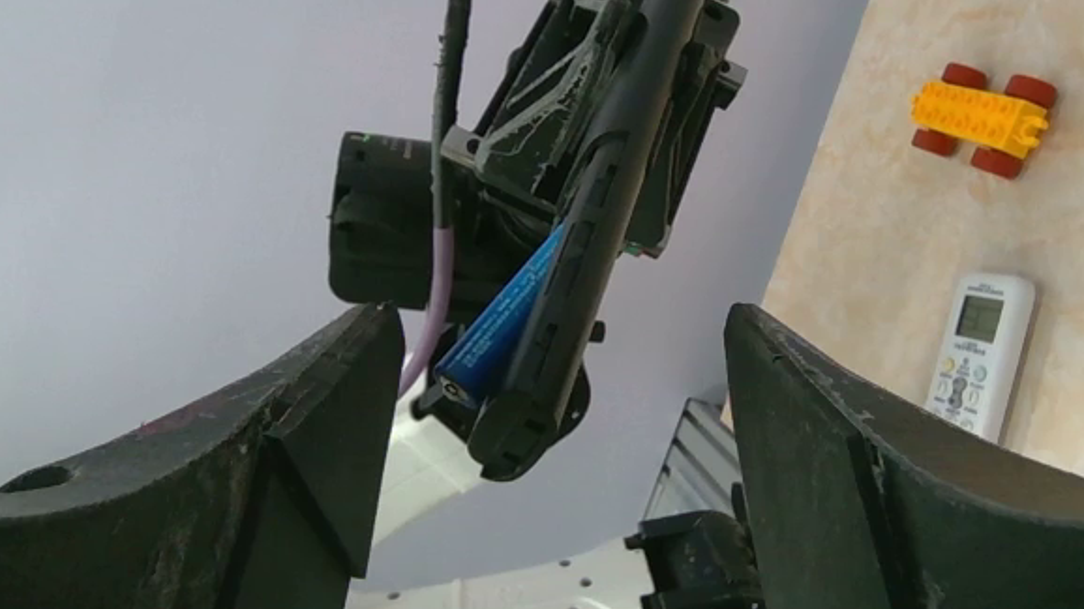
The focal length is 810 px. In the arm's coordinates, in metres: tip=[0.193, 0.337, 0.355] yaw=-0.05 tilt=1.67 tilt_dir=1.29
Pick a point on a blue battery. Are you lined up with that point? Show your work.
Blue battery: pixel (469, 370)
Where the gripper would land if it went straight down: (556, 319)
Gap right in the picture ≈ -0.005 m
Gap up in the picture ≈ -0.013 m
Picture right, in the arm's axes = (cos(yaw), sin(yaw)) = (cos(-0.05), sin(-0.05)) = (0.999, -0.050)
Picture up, in the arm's axes = (-sin(yaw), cos(yaw)) = (0.050, 0.999)
Move = gap right × picture right + gap up × picture up = -0.005 × (0.999, -0.050) + (-0.013) × (0.050, 0.999) = (-0.006, -0.013) m
Target = tip + move = (0.193, 0.337) + (-0.006, -0.013) = (0.187, 0.324) m
Distance to move = √((-0.006)² + (-0.013)²) = 0.014 m
Lined up (within 0.02 m)? 0.014 < 0.02, so yes
